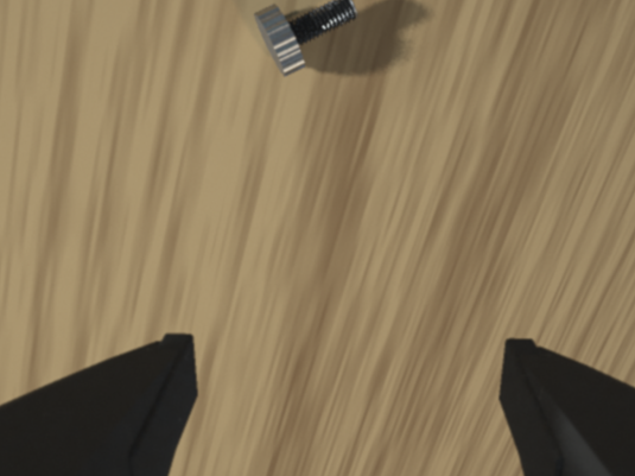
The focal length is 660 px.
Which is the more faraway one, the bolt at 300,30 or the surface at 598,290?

Of the bolt at 300,30 and the surface at 598,290, the more remote from the camera is the surface at 598,290.

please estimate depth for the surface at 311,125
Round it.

As far as I can tell, the surface at 311,125 is 21 centimetres from the camera.

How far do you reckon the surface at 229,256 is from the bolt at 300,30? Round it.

The actual distance between the surface at 229,256 and the bolt at 300,30 is close to 8 centimetres.

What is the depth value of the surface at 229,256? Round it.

The camera depth at the surface at 229,256 is 23 centimetres.

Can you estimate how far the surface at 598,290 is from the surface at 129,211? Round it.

The actual distance between the surface at 129,211 and the surface at 598,290 is close to 19 centimetres.

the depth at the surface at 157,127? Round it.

Relative to the camera, the surface at 157,127 sits at a depth of 20 centimetres.

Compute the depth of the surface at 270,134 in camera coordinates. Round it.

The camera depth at the surface at 270,134 is 21 centimetres.

